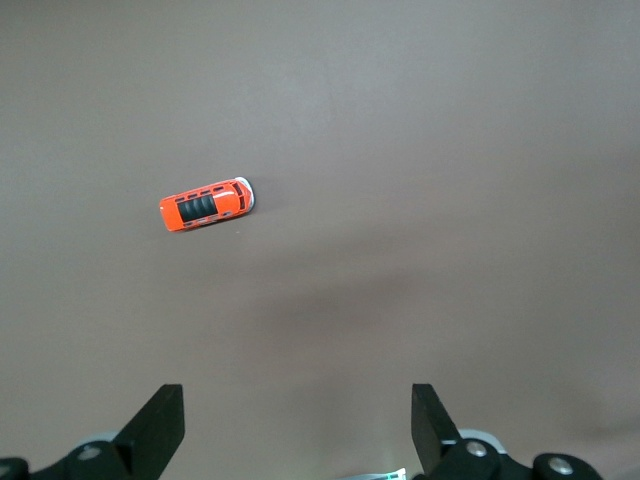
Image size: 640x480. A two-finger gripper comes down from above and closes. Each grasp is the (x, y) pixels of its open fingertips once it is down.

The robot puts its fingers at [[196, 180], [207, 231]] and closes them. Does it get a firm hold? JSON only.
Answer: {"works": true}

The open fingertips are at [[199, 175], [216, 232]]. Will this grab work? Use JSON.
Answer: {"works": true}

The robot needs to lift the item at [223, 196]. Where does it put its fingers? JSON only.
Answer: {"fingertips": [[203, 179], [218, 226]]}

